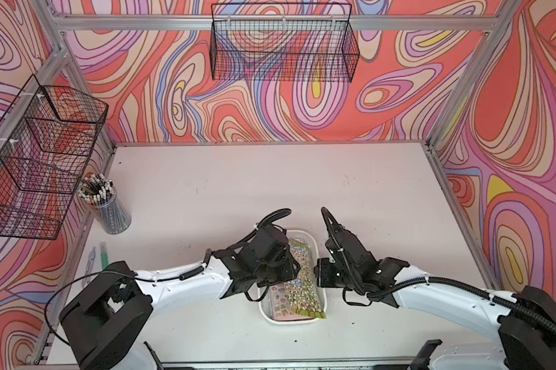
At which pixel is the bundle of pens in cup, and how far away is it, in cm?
(95, 189), 90.4 cm
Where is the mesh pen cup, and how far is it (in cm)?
(117, 218), 96.3 cm
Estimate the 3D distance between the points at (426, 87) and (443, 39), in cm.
16.1
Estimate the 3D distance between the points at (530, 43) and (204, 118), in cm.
93.1
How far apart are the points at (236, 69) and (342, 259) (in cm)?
65.4
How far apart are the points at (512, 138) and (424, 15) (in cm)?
39.9
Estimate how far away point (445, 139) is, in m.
1.20
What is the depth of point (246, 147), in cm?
126.0
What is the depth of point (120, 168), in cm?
117.9
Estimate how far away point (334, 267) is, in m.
0.76
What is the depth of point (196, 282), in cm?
53.6
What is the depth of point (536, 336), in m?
0.43
